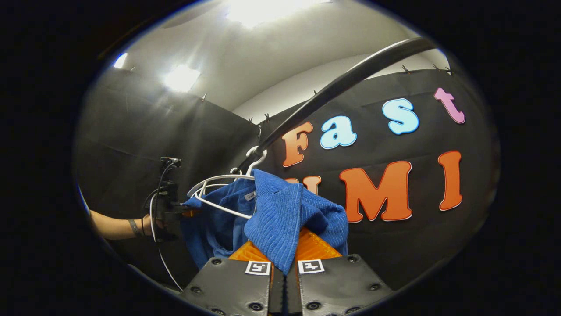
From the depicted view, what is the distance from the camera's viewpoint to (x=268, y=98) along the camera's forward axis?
2.09 meters

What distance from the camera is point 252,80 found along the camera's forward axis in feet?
7.02

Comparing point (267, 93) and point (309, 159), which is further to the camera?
point (267, 93)

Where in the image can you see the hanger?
(226,209)

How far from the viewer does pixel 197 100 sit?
3.136 feet

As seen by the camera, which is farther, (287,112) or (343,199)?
(287,112)

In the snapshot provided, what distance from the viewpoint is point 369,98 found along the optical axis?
2.229 feet

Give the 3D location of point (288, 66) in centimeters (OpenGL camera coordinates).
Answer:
(9.8, 177.1, -179.9)

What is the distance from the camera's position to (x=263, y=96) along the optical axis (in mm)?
2234

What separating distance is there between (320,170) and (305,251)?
2.470ft

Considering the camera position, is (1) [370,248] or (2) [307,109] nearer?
(2) [307,109]

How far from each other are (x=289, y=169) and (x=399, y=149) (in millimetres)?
718

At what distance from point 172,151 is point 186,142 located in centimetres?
12.6

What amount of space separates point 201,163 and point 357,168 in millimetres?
996

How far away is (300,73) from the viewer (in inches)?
75.35

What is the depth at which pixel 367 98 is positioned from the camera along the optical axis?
0.69 meters

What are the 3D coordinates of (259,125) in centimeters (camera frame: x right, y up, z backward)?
(-24.2, 43.7, -143.5)

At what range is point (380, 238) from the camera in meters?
0.42
